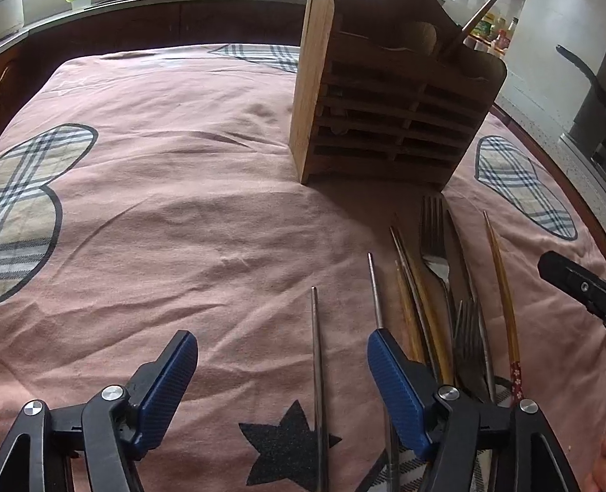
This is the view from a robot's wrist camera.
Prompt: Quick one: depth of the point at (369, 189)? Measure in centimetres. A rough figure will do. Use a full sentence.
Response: The z-distance from the camera to the point at (369, 189) is 23 centimetres.

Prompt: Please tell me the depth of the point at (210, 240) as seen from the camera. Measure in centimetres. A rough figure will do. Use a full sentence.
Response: The estimated depth of the point at (210, 240) from the camera is 17 centimetres.

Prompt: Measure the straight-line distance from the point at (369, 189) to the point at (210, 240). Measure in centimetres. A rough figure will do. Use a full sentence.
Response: The point at (369, 189) and the point at (210, 240) are 13 centimetres apart.

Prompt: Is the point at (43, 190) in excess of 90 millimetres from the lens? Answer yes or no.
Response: Yes

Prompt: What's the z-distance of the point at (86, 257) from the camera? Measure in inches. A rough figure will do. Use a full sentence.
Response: Measured from the camera, the point at (86, 257) is 6 inches away.

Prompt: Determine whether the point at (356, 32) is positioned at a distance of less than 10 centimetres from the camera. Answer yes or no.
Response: No

